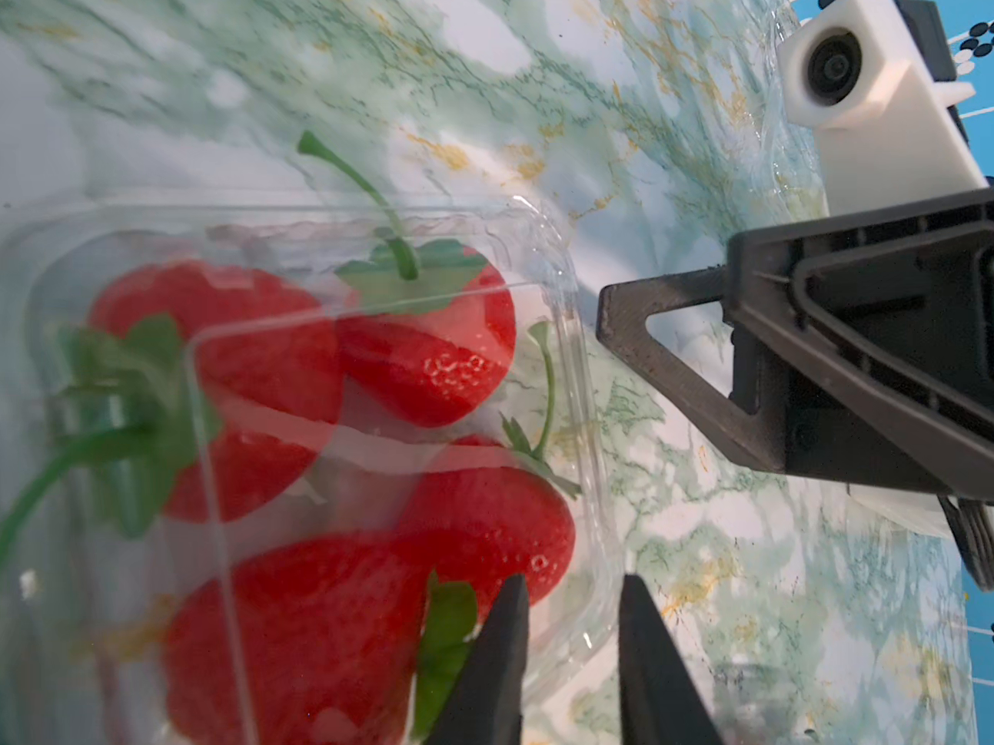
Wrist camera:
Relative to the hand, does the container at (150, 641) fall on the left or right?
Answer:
The container at (150, 641) is positioned to the gripper's left.
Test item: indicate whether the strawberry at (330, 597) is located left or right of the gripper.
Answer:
Aligning the TCP with the strawberry at (330, 597) requires a shift to the left.
